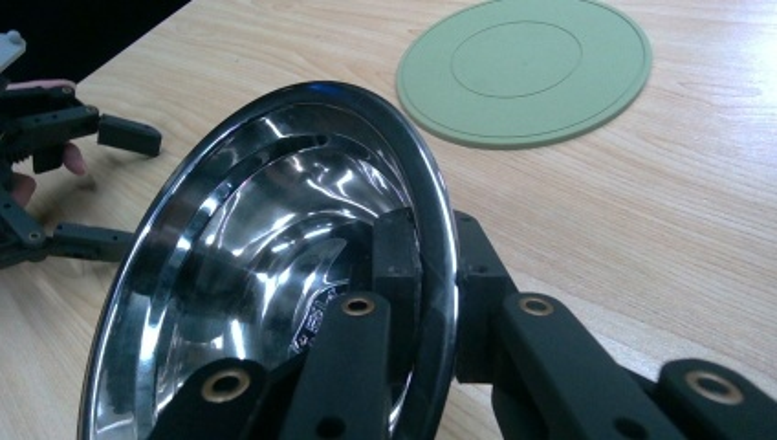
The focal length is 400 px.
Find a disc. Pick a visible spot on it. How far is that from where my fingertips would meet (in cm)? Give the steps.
Where the fingertips would meet: at (419, 250), depth ≈ 11.2 cm
Disc: at (525, 70), depth ≈ 25.7 cm
Forward = object depth − fingertip depth = 25.7 − 11.2 = 14.5 cm
Right of the fingertips ≈ 8.1 cm
Down from the fingertips ≈ -10.6 cm
Total distance = √(forward² + right² + down²) = √(14.5² + 8.1² + (-10.6)²) = 19.7 cm
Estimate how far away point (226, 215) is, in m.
0.172
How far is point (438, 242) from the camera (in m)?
0.084
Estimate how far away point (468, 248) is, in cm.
9.0
